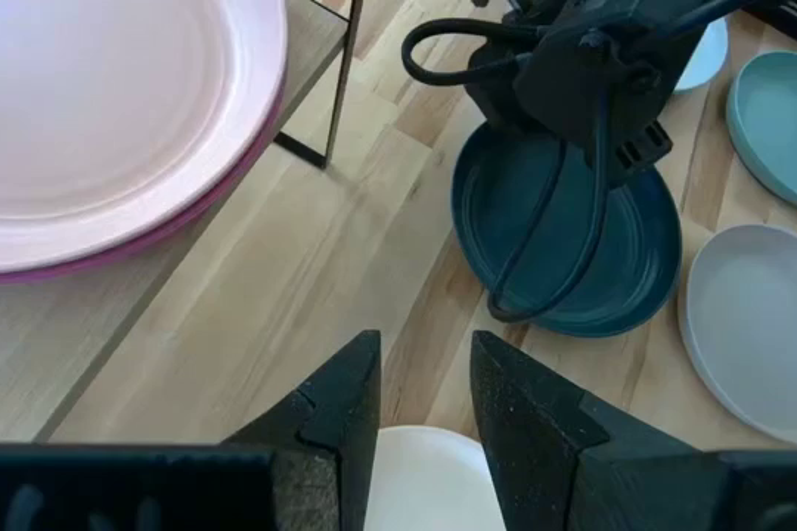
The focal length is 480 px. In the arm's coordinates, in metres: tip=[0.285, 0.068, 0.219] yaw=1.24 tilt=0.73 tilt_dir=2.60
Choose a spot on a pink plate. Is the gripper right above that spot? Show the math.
Pink plate: at (95, 101)
Spot straight below the gripper: (341, 418)
Error right in the image ≈ -0.117 m
Error up in the image ≈ 0.110 m
Image right, in the arm's axes = (cos(yaw), sin(yaw)) = (cos(1.24), sin(1.24)) = (0.325, 0.946)
Image up, in the arm's axes = (-sin(yaw), cos(yaw)) = (-0.946, 0.325)
Move = error right * image right + error up * image up = -0.117 * (0.325, 0.946) + 0.110 * (-0.946, 0.325) = (-0.142, -0.075) m
Target = tip + move = (0.285, 0.068) + (-0.142, -0.075) = (0.143, -0.007) m
Distance to move = sqrt((-0.142)^2 + (-0.075)^2) = 0.161 m
Lined up (within 0.02 m)? 0.161 >= 0.02, so no
